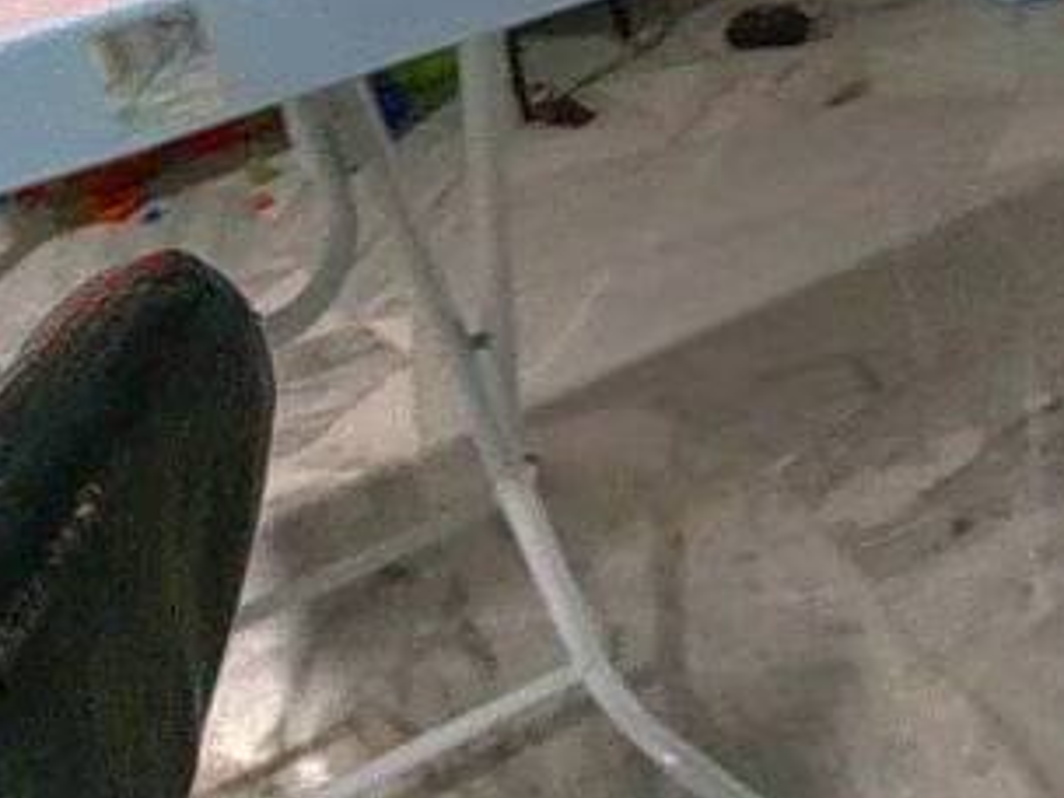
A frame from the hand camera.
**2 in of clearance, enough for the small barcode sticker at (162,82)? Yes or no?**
Yes

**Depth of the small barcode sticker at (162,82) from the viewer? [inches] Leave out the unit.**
16.3

